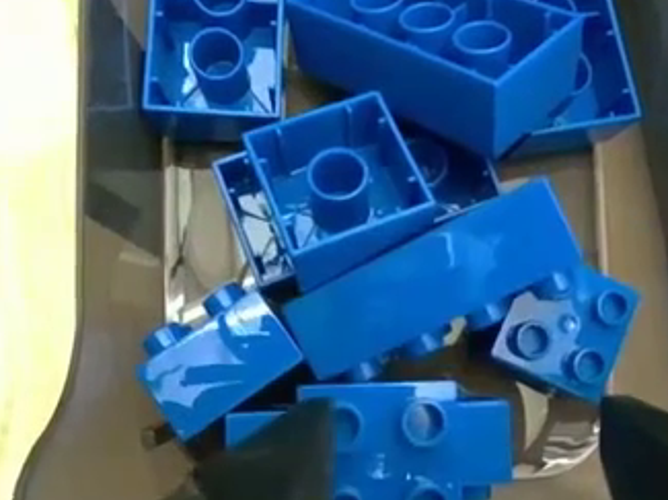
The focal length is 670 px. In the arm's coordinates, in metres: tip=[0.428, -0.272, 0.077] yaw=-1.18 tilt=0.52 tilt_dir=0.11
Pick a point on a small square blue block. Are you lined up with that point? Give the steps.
Small square blue block: at (212, 365)
Where the gripper would land: (437, 419)
Offset right in the picture ~ -0.047 m
Offset up in the picture ~ 0.011 m
Picture right, in the arm's axes = (cos(yaw), sin(yaw)) = (cos(-1.18), sin(-1.18)) = (0.381, -0.925)
Picture up, in the arm's axes = (-sin(yaw), cos(yaw)) = (0.925, 0.381)
Move = offset right * picture right + offset up * picture up = -0.047 * (0.381, -0.925) + 0.011 * (0.925, 0.381) = (-0.008, 0.048) m
New position = tip + move = (0.428, -0.272) + (-0.008, 0.048) = (0.420, -0.224) m
Distance to move = sqrt((-0.008)**2 + 0.048**2) = 0.049 m
Lined up (within 0.02 m)? 0.049 >= 0.02, so no
